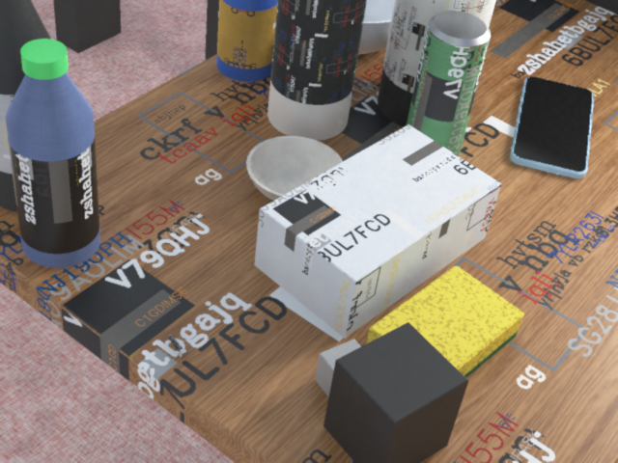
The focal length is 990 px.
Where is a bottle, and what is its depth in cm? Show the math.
Location: (53, 160)
Opposite edges: (10, 156), (95, 150)
Size in the image = √((95 − 10)² + (156 − 150)²) = 85 px
Actual size ≈ 5.9 cm
Distance from the camera = focal length × actual size / size in the image = 990 × 5.9 / 85 = 68.7 cm
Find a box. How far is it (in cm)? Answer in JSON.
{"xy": [374, 228], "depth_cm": 73.8}
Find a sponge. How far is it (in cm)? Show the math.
Location: (457, 319)
Opposite edges: (416, 294), (477, 367)
Size in the image = √((477 − 416)² + (367 − 294)²) = 95 px
Actual size ≈ 6.9 cm
Distance from the camera = focal length × actual size / size in the image = 990 × 6.9 / 95 = 71.9 cm
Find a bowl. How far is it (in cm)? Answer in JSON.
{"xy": [288, 163], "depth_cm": 87.1}
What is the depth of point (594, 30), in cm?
111.3
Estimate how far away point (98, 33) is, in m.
2.63
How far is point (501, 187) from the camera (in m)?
0.89
